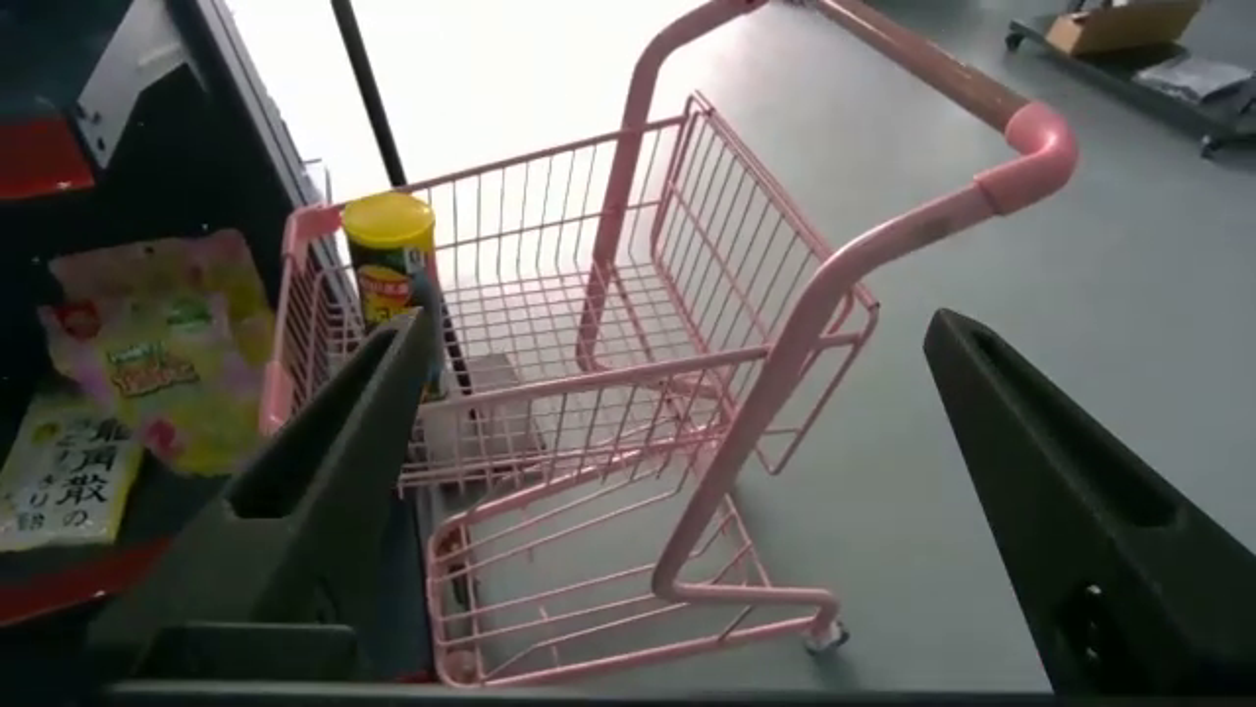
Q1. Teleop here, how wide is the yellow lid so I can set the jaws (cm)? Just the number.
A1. 6.7

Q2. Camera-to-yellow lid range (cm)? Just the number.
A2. 49.3

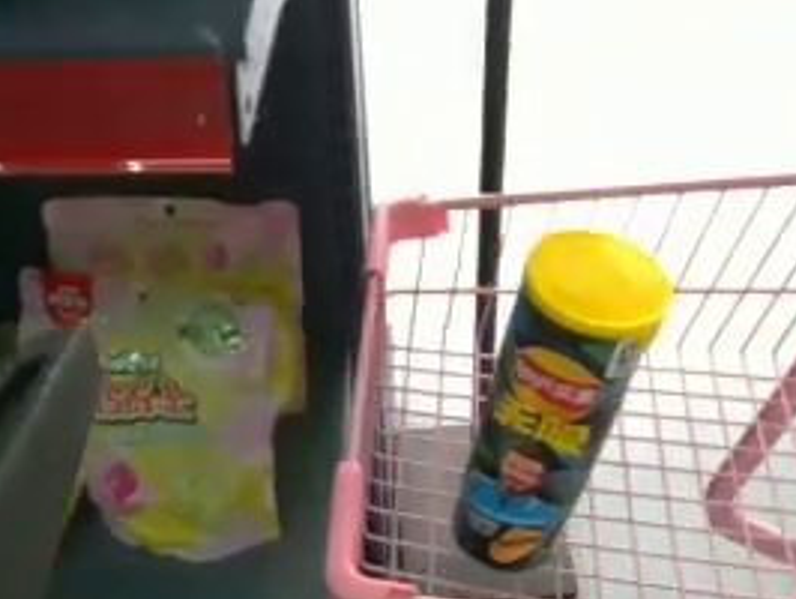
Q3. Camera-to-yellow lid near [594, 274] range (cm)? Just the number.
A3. 44.5

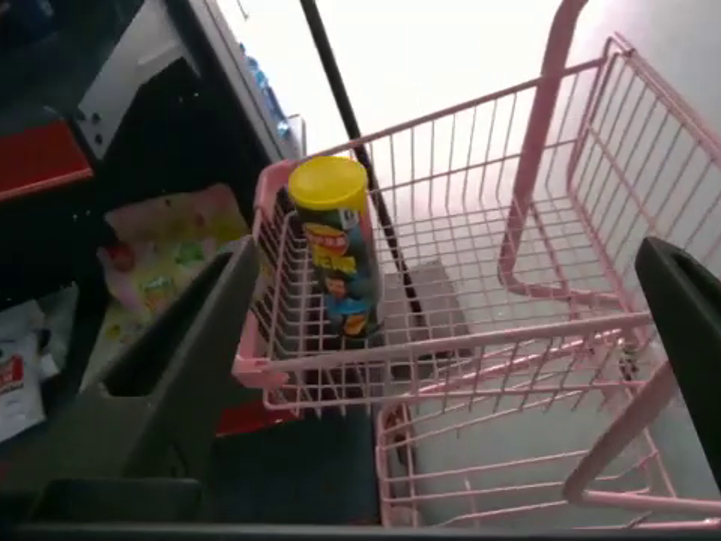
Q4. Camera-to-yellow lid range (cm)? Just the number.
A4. 42.7

